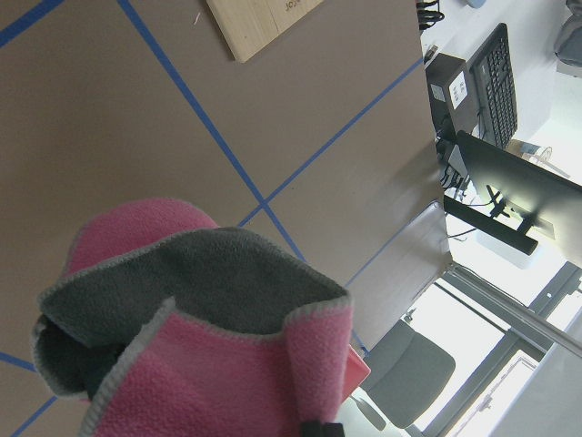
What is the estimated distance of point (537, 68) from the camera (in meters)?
1.30

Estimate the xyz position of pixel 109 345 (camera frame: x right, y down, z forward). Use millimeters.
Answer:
(-89, 61, 208)

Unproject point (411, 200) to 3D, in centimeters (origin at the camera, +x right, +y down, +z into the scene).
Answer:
(28.6, -4.8, 101.0)

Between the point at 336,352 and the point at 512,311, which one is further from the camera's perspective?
the point at 512,311

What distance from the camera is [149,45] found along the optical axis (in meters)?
0.47

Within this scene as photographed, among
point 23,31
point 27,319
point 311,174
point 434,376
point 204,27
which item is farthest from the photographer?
point 434,376

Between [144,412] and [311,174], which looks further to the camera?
[311,174]

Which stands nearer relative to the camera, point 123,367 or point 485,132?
point 123,367

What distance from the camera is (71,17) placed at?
408 mm

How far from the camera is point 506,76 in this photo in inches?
45.96

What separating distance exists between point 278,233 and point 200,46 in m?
0.36

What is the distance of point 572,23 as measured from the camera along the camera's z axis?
49.65 inches

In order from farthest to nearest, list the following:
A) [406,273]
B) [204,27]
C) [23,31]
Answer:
[406,273]
[204,27]
[23,31]

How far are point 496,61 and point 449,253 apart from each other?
0.57m

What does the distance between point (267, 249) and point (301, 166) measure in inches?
20.51

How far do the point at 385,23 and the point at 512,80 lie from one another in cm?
73.2

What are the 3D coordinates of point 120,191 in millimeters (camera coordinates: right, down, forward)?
(-214, -37, 530)

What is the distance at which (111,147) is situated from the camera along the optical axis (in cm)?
49.6

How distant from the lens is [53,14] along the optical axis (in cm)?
39.8

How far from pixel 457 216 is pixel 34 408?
1.02 m

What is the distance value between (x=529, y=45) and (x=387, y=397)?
1.67m

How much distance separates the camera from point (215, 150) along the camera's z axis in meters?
0.59

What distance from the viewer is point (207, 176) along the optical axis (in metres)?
0.60
